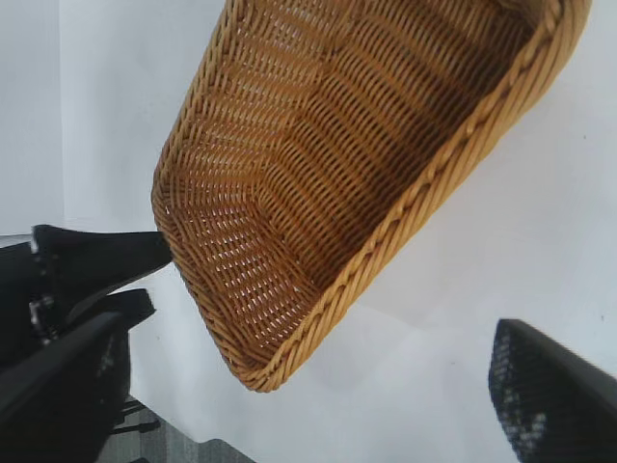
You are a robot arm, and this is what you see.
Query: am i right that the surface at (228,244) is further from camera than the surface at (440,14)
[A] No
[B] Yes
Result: [B] Yes
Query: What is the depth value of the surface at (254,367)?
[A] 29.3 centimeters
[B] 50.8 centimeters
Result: [A] 29.3 centimeters
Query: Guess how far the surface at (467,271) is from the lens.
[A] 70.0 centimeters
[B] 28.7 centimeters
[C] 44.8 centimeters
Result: [B] 28.7 centimeters
